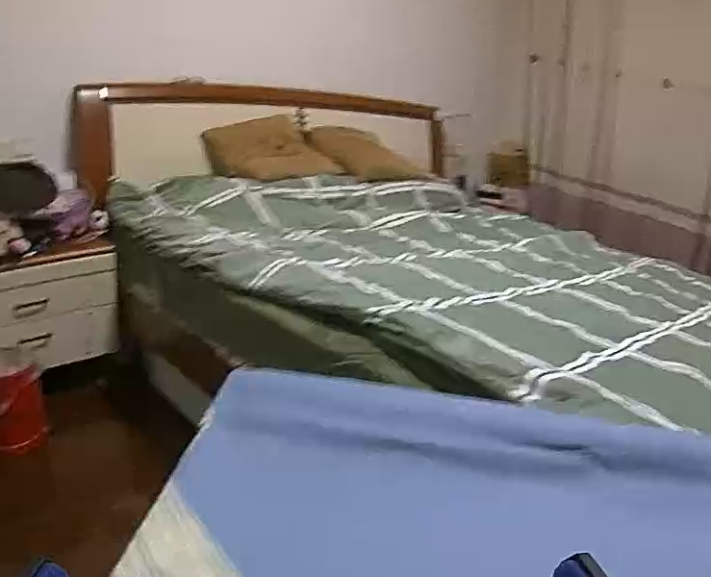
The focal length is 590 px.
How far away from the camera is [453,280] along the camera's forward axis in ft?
4.780

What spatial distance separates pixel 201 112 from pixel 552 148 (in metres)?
2.040

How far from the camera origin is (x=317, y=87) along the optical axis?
8.601 ft

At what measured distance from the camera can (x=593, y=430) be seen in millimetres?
380

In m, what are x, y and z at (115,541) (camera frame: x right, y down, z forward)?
(-0.567, 0.586, 1.223)

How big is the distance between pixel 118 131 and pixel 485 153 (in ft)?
7.368

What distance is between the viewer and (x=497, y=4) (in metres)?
3.238

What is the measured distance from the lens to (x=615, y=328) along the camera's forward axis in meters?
1.270

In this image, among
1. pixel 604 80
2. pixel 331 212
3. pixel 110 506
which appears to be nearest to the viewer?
pixel 110 506

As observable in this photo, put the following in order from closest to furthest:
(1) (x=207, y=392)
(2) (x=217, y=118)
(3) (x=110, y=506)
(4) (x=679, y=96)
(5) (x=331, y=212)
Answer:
(3) (x=110, y=506), (1) (x=207, y=392), (5) (x=331, y=212), (2) (x=217, y=118), (4) (x=679, y=96)

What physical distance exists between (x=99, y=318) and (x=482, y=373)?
1318 millimetres

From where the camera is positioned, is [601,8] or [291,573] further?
[601,8]

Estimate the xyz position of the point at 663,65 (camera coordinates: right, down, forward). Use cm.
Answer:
(166.0, -127.5, 274.7)

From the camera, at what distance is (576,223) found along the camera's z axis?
3212 mm

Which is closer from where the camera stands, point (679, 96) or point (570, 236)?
point (570, 236)

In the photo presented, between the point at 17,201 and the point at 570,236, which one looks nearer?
the point at 17,201

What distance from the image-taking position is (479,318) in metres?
1.193

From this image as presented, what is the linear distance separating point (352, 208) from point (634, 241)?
1.765 meters

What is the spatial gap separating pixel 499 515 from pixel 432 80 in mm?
3065

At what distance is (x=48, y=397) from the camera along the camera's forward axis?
1.774 metres

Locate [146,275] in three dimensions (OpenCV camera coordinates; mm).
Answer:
(-613, -52, 1682)

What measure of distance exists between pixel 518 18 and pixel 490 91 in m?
0.547

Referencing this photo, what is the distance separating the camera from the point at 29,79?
1.777 meters
